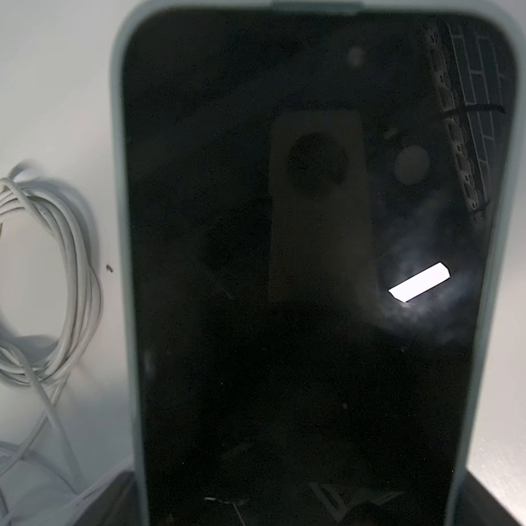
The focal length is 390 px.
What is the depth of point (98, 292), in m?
0.25
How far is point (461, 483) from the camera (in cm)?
8.3
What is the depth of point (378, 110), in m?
0.07
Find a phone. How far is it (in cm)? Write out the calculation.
Location: (375, 176)
Edges: (125, 292), (491, 292)
Apparent size = 491 - 125 = 366 px
Actual size ≈ 6.9 cm
Distance from the camera = focal length * actual size / apparent size = 390 * 6.9 / 366 = 7.4 cm
